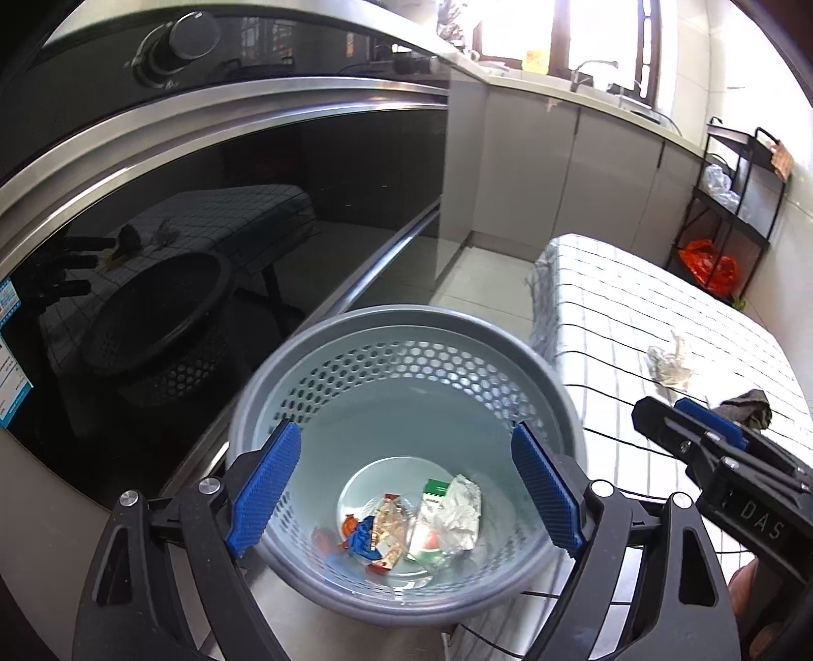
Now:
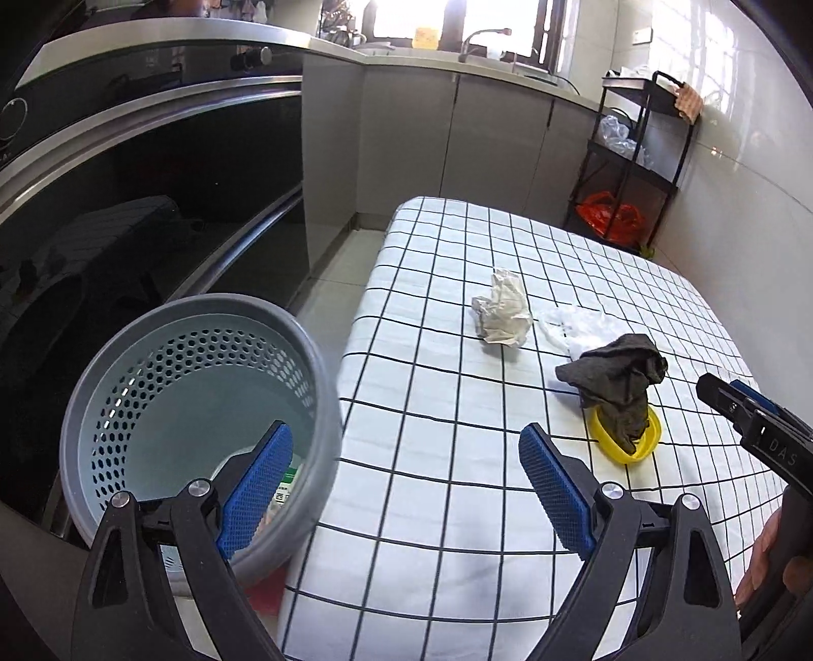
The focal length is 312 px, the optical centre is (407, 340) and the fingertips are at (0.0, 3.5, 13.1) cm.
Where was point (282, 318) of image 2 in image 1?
[517, 344]
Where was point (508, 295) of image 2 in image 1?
[682, 349]
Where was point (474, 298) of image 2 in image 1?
[650, 346]
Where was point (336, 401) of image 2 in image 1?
[580, 427]
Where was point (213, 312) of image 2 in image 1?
[428, 325]
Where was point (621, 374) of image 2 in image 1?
[745, 420]
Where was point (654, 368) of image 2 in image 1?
[764, 417]
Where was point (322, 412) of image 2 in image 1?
[578, 436]
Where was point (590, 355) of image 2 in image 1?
[728, 403]
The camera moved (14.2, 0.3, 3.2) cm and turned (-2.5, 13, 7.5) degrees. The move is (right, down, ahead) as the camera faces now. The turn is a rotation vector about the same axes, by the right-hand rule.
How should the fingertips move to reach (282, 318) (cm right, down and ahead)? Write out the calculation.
Same point in image 1: (517, 344)
Lens distortion: too large to triangulate
Depth ≈ 24.6 cm
Right of the camera ≈ -10.4 cm
Down from the camera ≈ -1.9 cm
From the fingertips = (right, down, depth) - fingertips = (-10.4, -1.9, 24.6) - (0.0, 3.5, 13.1) = (-10.4, -5.4, 11.5) cm
Would the fingertips close on that exact spot? no
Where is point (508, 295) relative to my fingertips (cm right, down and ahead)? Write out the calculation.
Same point in image 1: (682, 349)
Lens distortion: too large to triangulate
Depth ≈ 25.9 cm
Right of the camera ≈ 8.8 cm
Down from the camera ≈ -3.9 cm
From the fingertips = (right, down, depth) - fingertips = (8.8, -3.9, 25.9) - (0.0, 3.5, 13.1) = (8.8, -7.4, 12.8) cm
Would the fingertips close on that exact spot? no
